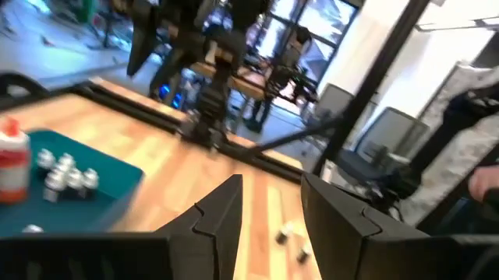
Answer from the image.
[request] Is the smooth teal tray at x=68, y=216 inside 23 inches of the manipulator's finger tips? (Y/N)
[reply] Y.
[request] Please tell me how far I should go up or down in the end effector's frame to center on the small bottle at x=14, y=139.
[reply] 47 millimetres down.
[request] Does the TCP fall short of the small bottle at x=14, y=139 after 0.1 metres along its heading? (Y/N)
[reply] Y.
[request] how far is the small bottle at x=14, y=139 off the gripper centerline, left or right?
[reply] 304 millimetres left.
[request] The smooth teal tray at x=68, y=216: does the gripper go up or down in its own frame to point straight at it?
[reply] Down.
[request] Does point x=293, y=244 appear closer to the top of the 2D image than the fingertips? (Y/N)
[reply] N.
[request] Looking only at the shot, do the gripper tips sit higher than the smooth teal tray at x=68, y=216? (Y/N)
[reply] Y.
